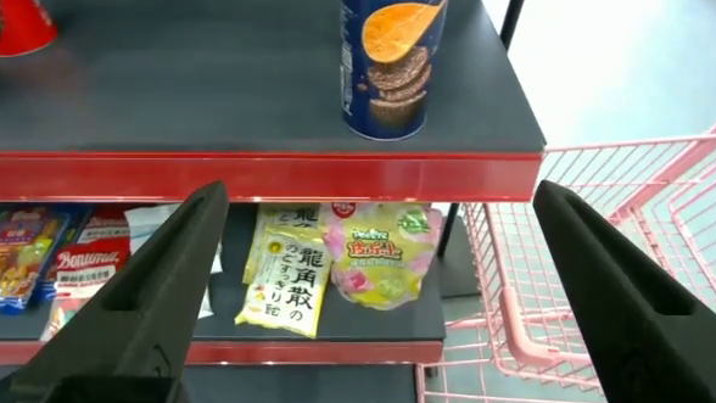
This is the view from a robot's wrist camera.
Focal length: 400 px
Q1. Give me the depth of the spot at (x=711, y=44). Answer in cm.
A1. 237.3 centimeters

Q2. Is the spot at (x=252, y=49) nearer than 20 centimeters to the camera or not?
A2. no

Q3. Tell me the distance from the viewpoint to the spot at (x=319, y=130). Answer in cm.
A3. 30.5 centimeters

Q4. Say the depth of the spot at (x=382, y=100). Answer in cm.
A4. 27.1 centimeters

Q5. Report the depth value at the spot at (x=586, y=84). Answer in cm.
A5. 214.1 centimeters

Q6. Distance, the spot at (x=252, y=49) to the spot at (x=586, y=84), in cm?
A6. 223.4 centimeters

